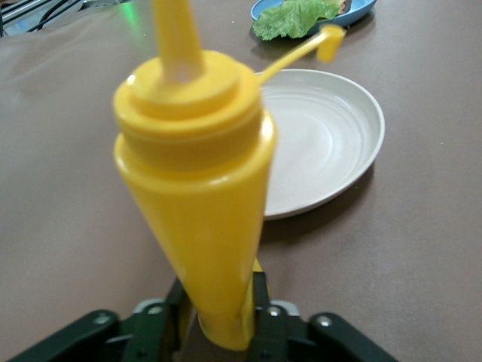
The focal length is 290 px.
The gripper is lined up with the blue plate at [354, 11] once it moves 163 mm right and 262 mm up.
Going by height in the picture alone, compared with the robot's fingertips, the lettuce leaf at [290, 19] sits higher.
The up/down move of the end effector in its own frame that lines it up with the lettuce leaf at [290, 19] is 252 mm up.
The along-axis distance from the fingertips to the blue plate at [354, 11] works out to 256 mm.
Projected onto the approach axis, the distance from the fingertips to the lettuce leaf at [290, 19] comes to 257 mm.
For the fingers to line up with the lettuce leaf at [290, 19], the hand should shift 77 mm right.
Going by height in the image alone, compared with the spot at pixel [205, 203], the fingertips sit lower.
